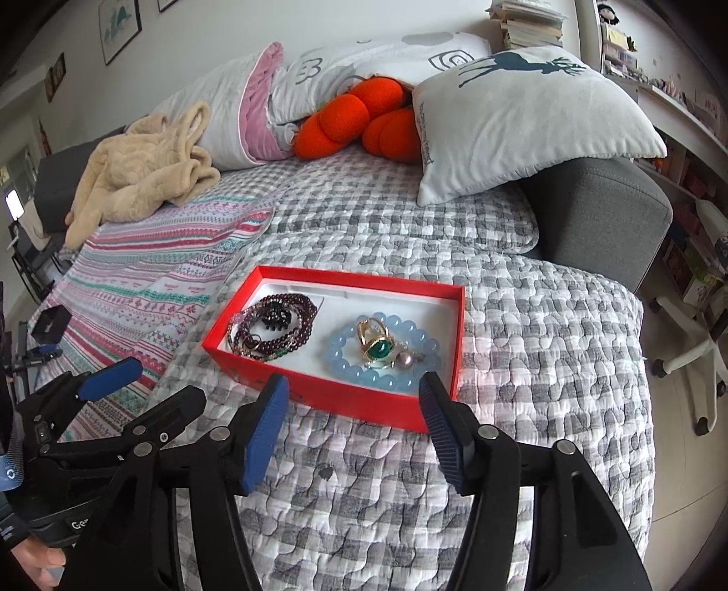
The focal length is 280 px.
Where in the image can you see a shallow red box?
(318, 397)

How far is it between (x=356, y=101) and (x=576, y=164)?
0.504 m

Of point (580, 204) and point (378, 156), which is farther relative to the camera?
point (378, 156)

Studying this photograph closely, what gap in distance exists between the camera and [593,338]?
197mm

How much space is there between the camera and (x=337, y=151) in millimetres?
654

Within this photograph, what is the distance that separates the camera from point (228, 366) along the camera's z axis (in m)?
0.196

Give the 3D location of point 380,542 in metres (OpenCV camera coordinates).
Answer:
(0.015, 0.149, 0.130)

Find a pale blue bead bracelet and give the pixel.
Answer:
(412,333)

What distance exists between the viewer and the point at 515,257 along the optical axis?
0.963 feet

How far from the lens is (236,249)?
438 mm

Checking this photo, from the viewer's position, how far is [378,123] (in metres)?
0.541

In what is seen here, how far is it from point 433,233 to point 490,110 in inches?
7.87

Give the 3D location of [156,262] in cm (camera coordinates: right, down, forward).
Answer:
(-44.5, -9.9, 50.2)

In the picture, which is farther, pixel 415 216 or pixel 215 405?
pixel 415 216

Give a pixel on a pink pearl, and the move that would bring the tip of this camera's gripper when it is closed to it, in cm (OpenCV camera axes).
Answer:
[406,359], offset (3.1, -0.3, 4.2)

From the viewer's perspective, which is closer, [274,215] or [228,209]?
[274,215]

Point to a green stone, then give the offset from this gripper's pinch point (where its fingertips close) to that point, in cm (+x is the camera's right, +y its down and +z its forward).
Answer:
(378,348), offset (1.3, -1.1, 4.5)

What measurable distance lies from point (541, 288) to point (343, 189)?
0.380 metres

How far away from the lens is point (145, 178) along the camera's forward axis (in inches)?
23.94

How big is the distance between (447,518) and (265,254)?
350mm

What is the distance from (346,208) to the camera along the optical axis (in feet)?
1.397
